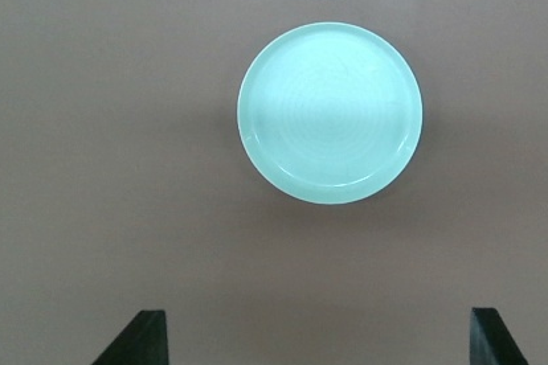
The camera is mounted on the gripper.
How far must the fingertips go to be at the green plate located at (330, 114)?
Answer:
15 inches
